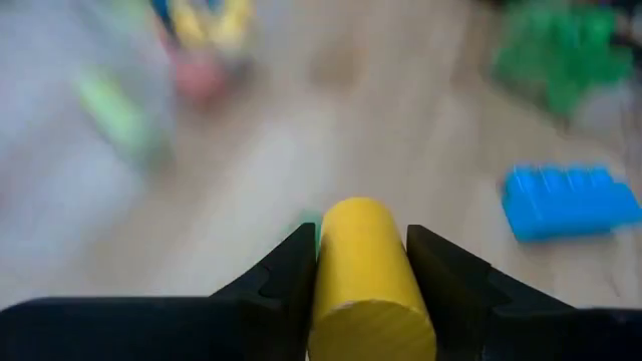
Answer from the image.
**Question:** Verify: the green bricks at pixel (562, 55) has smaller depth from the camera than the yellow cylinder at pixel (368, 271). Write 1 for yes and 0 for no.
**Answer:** 0

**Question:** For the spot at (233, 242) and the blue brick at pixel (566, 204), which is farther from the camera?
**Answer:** the blue brick at pixel (566, 204)

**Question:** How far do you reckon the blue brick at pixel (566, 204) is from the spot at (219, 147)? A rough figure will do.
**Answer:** 299 millimetres

